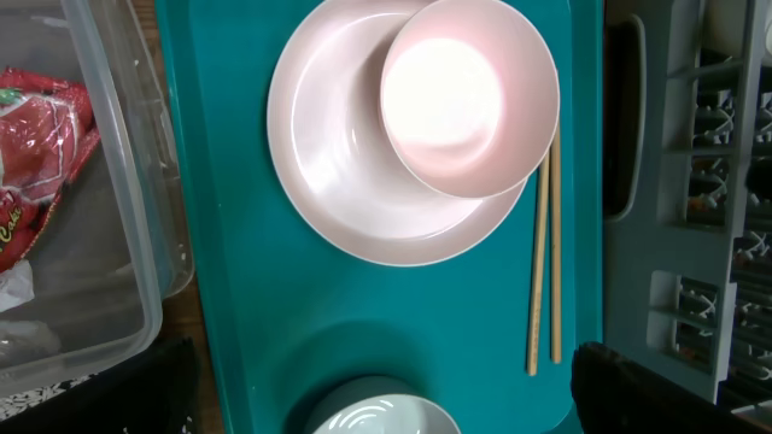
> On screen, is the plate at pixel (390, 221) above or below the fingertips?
above
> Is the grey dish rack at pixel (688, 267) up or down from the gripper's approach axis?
down
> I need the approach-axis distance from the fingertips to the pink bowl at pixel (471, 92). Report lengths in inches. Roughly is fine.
about 9 inches
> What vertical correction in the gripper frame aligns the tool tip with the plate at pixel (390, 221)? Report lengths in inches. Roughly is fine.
2 inches down
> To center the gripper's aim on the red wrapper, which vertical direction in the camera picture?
up
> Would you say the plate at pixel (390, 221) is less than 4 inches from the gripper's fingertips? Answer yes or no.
no
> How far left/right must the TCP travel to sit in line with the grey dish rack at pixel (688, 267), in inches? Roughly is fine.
8 inches right
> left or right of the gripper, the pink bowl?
right
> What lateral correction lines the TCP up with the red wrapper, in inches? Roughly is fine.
7 inches left
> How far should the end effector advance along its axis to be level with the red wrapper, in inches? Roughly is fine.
about 5 inches
